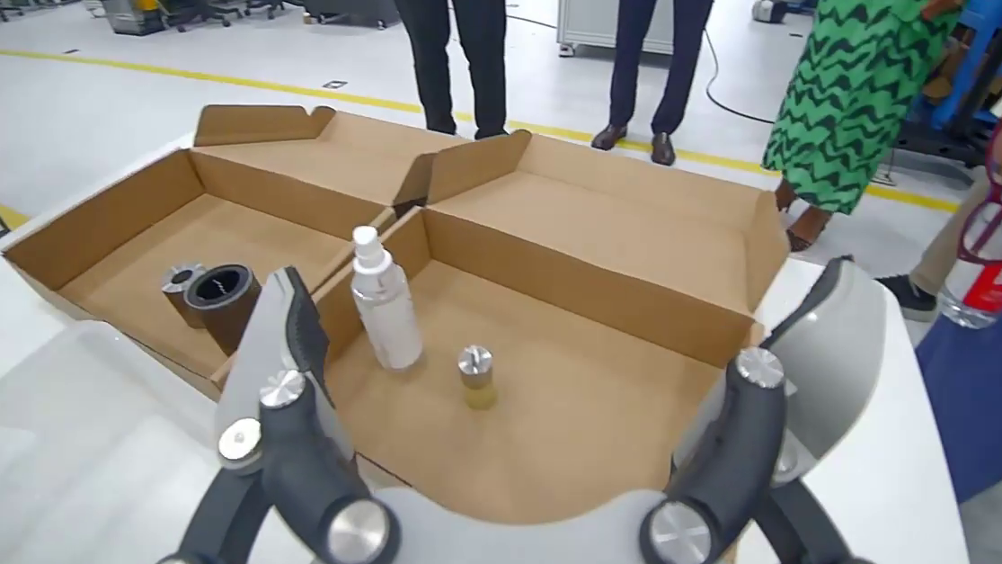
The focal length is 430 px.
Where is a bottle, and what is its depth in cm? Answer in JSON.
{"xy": [389, 311], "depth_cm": 31.6}
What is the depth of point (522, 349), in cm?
38.5
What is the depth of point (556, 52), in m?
2.830
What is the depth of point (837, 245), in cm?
138.6
